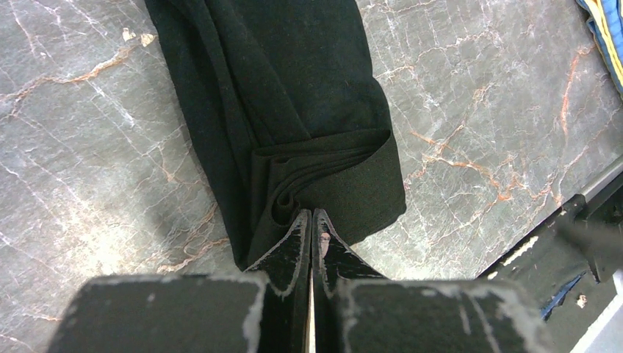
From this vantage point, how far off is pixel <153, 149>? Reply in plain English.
Pixel <153, 149> is at a depth of 140mm.
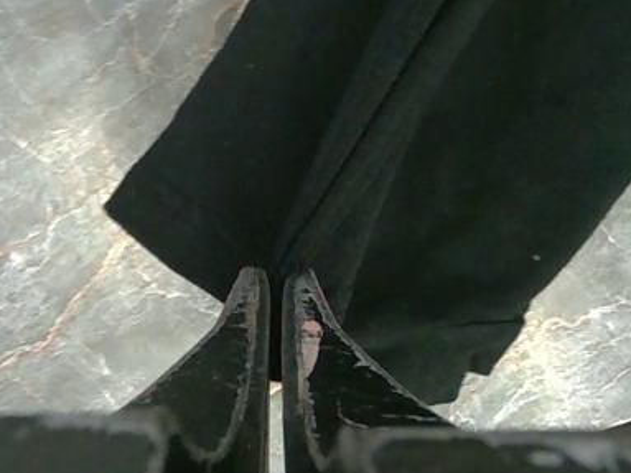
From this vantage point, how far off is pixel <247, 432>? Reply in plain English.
Pixel <247, 432> is at a depth of 71mm.
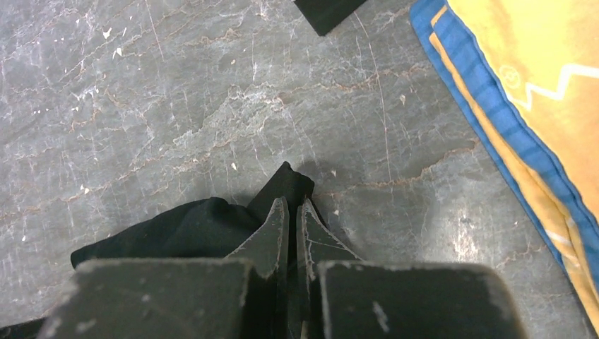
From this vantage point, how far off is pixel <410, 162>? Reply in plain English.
Pixel <410, 162> is at a depth of 170mm.
